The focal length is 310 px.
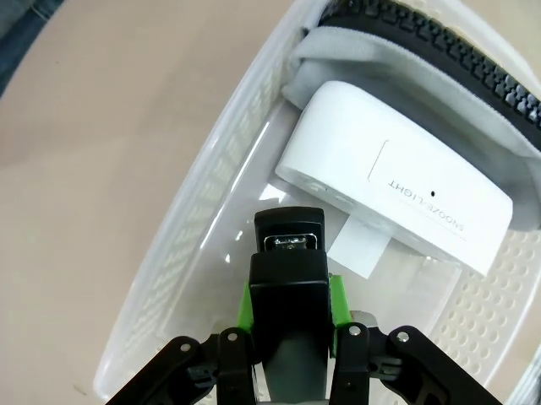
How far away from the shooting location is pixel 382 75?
125 mm

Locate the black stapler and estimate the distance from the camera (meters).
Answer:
[289,252], 0.116 meters

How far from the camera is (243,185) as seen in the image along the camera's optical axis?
7.74 inches

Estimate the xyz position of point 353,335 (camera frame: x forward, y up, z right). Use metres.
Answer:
(0.095, -0.044, 0.028)

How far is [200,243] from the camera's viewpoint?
7.62 inches

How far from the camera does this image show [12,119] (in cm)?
18.1

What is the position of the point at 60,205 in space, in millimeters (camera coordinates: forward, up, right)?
(186, 1, -153)

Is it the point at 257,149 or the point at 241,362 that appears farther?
the point at 257,149

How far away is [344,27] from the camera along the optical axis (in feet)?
0.38

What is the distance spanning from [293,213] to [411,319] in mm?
148

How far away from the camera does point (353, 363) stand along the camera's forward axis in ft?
0.27

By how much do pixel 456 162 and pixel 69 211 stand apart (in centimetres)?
24.3

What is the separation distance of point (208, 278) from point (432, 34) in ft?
0.62

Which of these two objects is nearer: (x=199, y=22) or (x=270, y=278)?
(x=270, y=278)

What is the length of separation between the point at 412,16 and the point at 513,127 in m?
0.07

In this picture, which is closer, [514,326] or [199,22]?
[514,326]

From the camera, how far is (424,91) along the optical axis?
0.400 ft

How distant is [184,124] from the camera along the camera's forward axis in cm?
19.4
